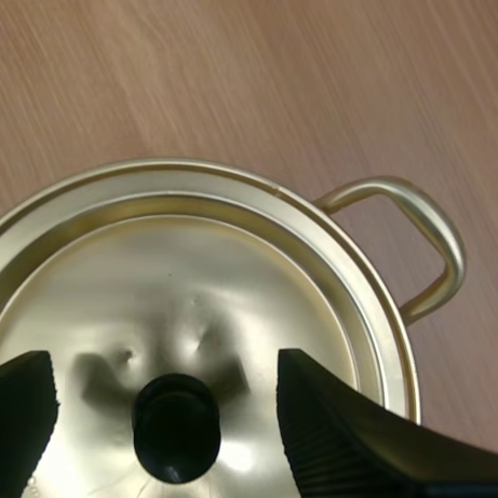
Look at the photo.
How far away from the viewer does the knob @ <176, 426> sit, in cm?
11

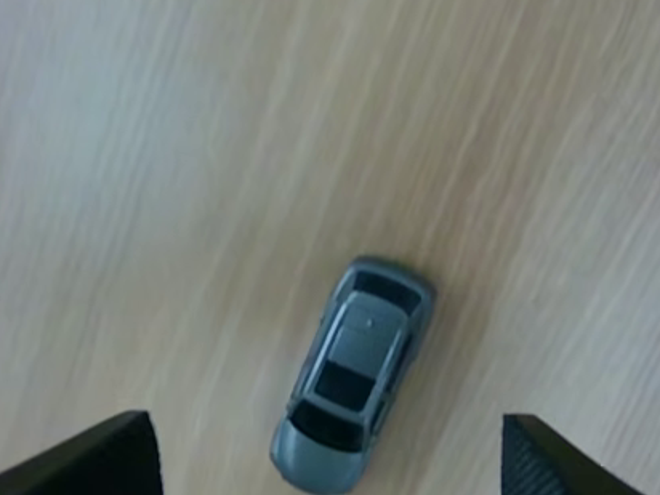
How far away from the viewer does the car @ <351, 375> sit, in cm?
16

